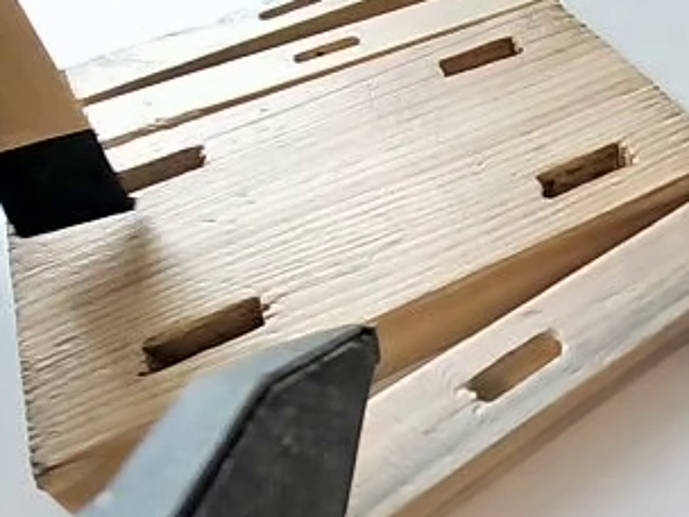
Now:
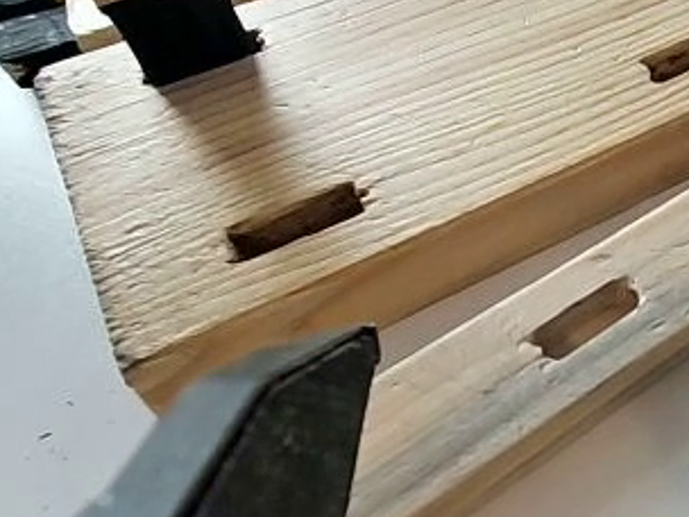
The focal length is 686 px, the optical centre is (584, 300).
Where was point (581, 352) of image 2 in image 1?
[510, 395]
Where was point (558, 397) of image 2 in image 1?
[489, 434]
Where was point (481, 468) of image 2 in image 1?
[419, 496]
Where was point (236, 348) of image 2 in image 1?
hidden
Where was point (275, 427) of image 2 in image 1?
on the gripper
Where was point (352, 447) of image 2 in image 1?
on the gripper
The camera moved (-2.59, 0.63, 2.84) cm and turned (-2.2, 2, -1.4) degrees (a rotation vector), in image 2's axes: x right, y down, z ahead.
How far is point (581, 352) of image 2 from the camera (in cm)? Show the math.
Same point in image 1: (510, 395)
Lens distortion: small
Corrected for the turn = (510, 395) rotated by (2.2, -2, 1.4) degrees = (484, 367)
Shift in x = 484 − 581 = -97 px
Pixels from centre = 484 − 584 = -100 px
Depth = (focal length × move right − pixels from centre × move ahead) ÷ shift = (686 × (-2.59) − (-100) × 2.84) ÷ (-97) = (-1776.74 − (-284)) ÷ (-97) = -1492.74 ÷ (-97) = 15.4 cm
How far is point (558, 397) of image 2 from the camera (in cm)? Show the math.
Same point in image 1: (489, 434)
Lens distortion: small
Corrected for the turn = (489, 434) rotated by (2.2, -2, 1.4) degrees = (462, 405)
Shift in x = 462 − 558 = -96 px
Pixels from centre = 462 − 584 = -122 px
Depth = (focal length × move right − pixels from centre × move ahead) ÷ shift = (686 × (-2.59) − (-122) × 2.84) ÷ (-96) = (-1776.74 − (-346.48)) ÷ (-96) = -1430.26 ÷ (-96) = 14.9 cm
